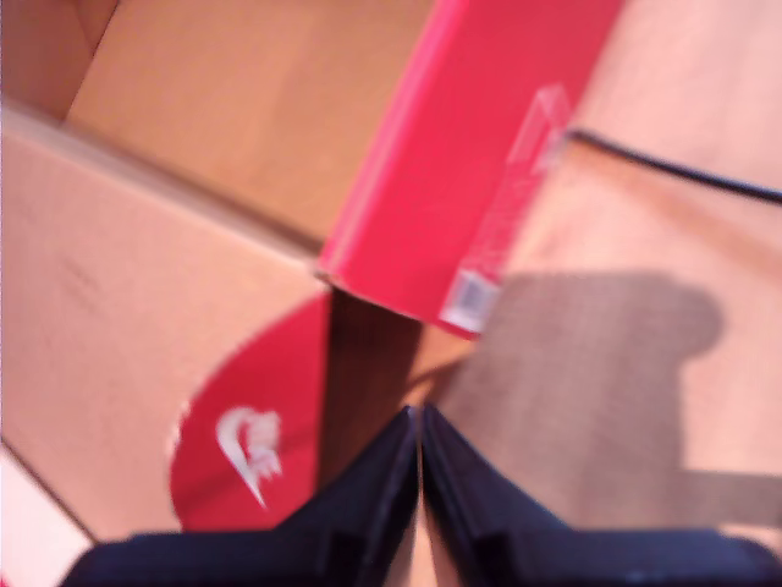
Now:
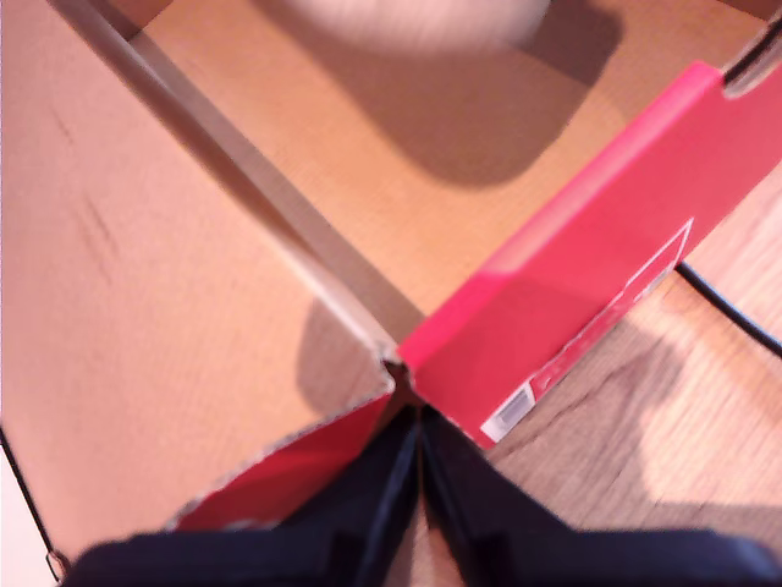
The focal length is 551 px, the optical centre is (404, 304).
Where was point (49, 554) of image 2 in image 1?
hidden
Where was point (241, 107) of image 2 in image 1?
[165, 140]
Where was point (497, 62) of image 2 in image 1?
[370, 23]
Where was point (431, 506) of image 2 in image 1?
on the gripper
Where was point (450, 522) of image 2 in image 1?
on the gripper
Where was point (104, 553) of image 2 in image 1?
on the gripper
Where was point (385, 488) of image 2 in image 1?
on the gripper
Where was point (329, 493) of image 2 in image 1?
on the gripper
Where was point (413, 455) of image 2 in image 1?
on the gripper
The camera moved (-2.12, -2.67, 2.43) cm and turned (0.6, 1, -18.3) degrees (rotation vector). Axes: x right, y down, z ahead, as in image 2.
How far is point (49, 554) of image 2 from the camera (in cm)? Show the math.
Match in image 1: hidden, so can't triangulate
Depth by eye ≈ 22.6 cm
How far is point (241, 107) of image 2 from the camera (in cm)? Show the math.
Match in image 1: (165, 140)
Lens distortion: small
With the camera's turn undone = (165, 140) rotated by (-0.6, -1, 18.3) degrees = (218, 77)
Shift in y = 77 - 107 = -30 px
Pixels from centre = 77 - 304 = -227 px
Depth = (focal length · move down - pixels from centre · move ahead) / shift = (551 · (-2.67) - (-227) · 2.43) / (-30) = (-1471.17 - (-551.61)) / (-30) = -919.56 / (-30) = 30.7 cm
